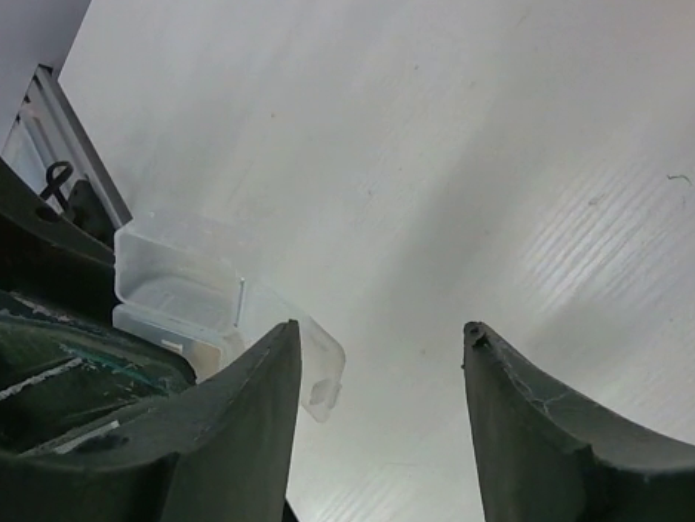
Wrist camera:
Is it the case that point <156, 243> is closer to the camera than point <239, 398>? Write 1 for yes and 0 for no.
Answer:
0
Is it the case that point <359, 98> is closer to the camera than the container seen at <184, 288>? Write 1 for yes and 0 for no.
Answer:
0
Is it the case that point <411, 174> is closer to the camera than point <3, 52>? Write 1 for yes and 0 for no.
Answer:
1
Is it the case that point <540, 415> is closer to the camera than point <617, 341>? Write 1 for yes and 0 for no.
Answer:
1
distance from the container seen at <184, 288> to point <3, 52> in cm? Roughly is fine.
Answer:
68
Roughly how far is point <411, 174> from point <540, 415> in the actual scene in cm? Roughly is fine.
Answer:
27
